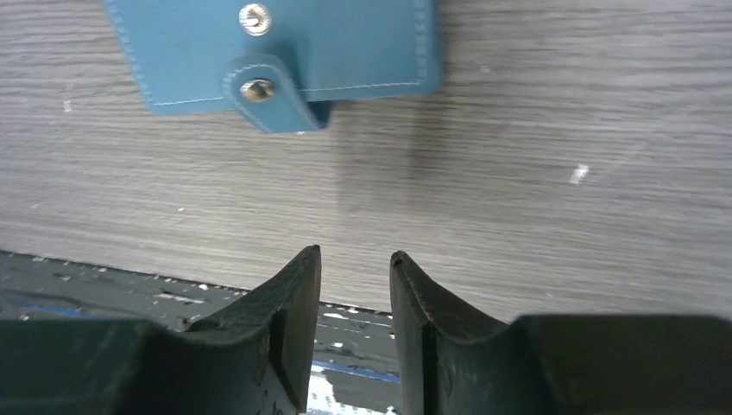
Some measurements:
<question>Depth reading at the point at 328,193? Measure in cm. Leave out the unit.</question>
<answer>17.3</answer>
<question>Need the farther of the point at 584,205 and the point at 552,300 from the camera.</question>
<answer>point at 552,300</answer>
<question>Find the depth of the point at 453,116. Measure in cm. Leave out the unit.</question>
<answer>13.8</answer>
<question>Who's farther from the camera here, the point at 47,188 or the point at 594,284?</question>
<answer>point at 47,188</answer>
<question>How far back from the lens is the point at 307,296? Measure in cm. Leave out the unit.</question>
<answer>10.9</answer>
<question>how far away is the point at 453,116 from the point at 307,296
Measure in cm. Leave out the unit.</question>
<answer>8.3</answer>
